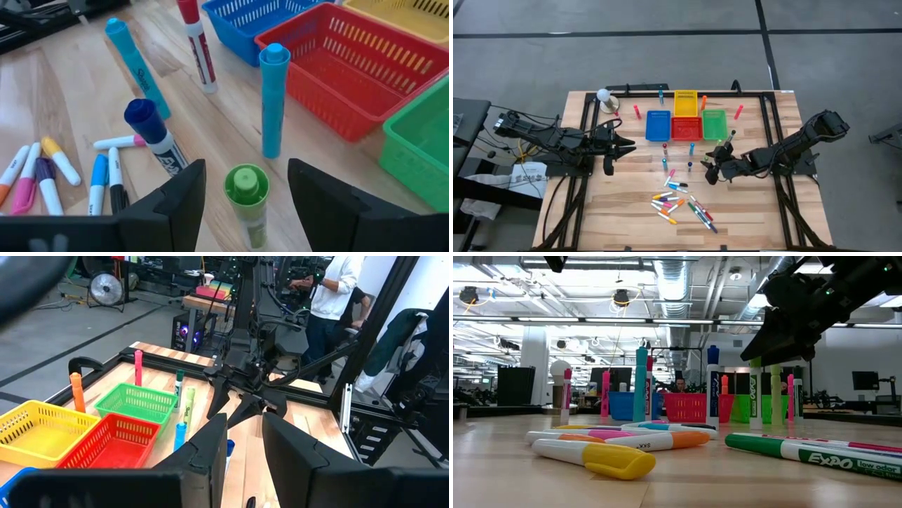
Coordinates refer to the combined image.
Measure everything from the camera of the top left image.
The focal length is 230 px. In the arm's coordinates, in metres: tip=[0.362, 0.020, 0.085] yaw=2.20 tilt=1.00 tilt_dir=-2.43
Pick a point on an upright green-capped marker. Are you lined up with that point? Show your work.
Upright green-capped marker: pixel (246, 200)
Spot straight below the gripper: (253, 220)
Offset right in the picture ≈ -0.001 m
Offset up in the picture ≈ -0.020 m, after correcting for the viewing angle (in raw pixels, the point is above the landing spot)
Picture right, in the arm's axes = (cos(yaw), sin(yaw)) = (cos(2.20), sin(2.20)) = (-0.589, 0.808)
Picture up, in the arm's axes = (-sin(yaw), cos(yaw)) = (-0.808, -0.589)
Move = offset right × picture right + offset up × picture up = -0.001 × (-0.589, 0.808) + (-0.020) × (-0.808, -0.589) = (0.017, 0.011) m
New position = tip + move = (0.362, 0.020) + (0.017, 0.011) = (0.379, 0.031) m
Length of the move = √(0.017² + 0.011²) = 0.02025 m
Lined up (within 0.02 m)? 0.02025 ≥ 0.02, so no
